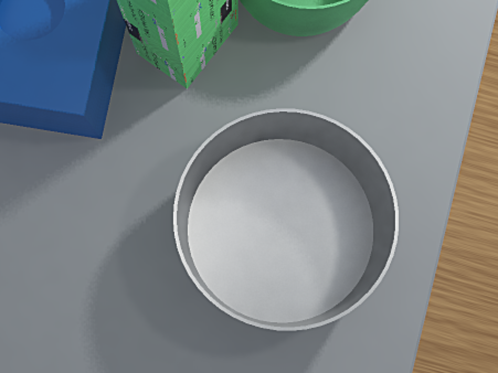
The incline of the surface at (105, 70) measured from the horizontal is 90 deg.
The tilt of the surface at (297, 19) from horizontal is 87 deg.
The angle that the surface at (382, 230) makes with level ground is 87 deg.
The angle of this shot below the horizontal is 77 deg.
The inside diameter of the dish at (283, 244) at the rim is 12 cm.
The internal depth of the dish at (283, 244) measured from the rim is 4 cm.
